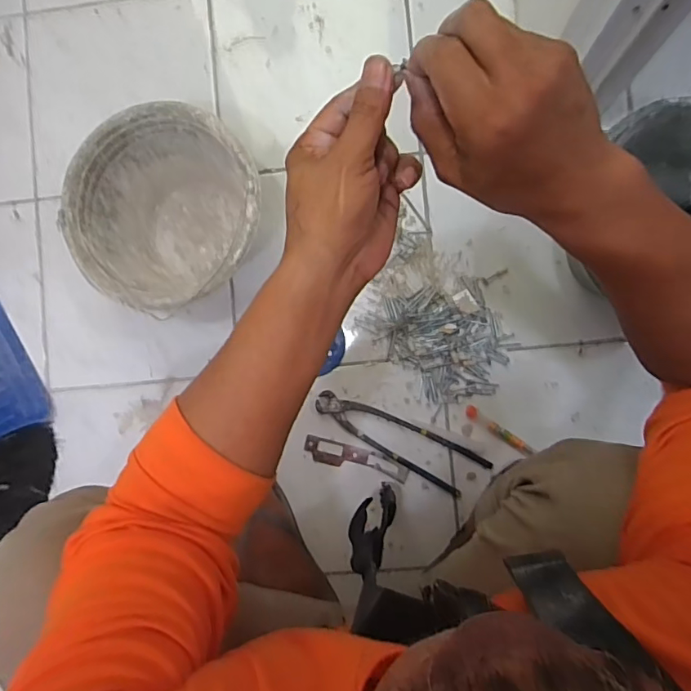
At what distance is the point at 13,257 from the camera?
0.77 metres

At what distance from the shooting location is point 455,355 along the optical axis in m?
0.72

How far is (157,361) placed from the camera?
2.482ft

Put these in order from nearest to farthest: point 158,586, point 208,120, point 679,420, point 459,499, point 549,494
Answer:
point 158,586 → point 679,420 → point 549,494 → point 208,120 → point 459,499

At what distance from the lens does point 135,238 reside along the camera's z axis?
2.405 feet

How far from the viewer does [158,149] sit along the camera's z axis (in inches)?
26.83

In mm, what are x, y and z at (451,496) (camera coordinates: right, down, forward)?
(150, 214, 719)

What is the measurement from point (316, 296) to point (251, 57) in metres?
0.61

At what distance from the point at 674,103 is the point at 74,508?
71.4cm

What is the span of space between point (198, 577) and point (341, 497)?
0.43 meters

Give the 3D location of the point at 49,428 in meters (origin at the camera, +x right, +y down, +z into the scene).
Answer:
(-0.448, 0.126, 0.767)

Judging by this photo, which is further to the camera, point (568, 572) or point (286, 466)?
point (286, 466)

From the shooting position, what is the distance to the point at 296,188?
31.3cm

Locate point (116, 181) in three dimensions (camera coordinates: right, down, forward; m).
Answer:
(-0.305, -0.218, 0.674)

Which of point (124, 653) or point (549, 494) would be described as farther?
point (549, 494)

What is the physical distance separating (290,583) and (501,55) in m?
0.65

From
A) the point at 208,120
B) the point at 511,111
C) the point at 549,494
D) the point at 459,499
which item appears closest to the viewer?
the point at 511,111

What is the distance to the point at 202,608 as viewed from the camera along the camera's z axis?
0.31 metres

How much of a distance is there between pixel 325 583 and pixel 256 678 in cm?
48.2

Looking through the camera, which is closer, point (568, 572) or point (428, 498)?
point (568, 572)

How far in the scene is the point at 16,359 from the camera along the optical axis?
771 mm

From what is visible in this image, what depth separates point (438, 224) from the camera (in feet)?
2.40

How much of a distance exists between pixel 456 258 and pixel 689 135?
0.995 feet
